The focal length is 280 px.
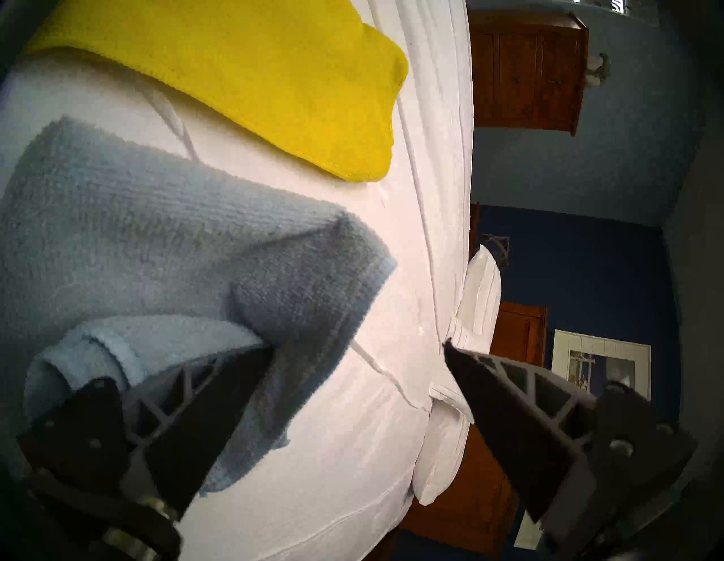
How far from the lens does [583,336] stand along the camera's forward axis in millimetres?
1678

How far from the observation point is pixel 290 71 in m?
0.143

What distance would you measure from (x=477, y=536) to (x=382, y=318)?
1717 mm

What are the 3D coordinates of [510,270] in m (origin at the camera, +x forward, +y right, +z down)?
(2.089, 1.201, -0.039)

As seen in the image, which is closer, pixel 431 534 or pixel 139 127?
pixel 139 127

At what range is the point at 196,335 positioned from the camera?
9.8cm

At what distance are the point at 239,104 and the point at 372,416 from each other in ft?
1.257

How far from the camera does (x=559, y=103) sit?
49.79 inches

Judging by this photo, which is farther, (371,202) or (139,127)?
(371,202)

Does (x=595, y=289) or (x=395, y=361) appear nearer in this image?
(x=395, y=361)

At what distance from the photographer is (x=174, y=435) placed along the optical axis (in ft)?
0.194

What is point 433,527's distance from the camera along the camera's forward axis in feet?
4.210

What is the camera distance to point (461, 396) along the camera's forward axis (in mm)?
1001

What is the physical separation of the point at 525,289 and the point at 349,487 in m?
2.079

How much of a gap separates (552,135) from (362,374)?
230.2 cm

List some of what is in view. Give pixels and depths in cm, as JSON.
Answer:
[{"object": "yellow towel", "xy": [273, 78], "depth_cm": 13.5}]

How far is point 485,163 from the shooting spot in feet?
7.175

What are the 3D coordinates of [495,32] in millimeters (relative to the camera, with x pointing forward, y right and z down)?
(1140, 695, -1221)
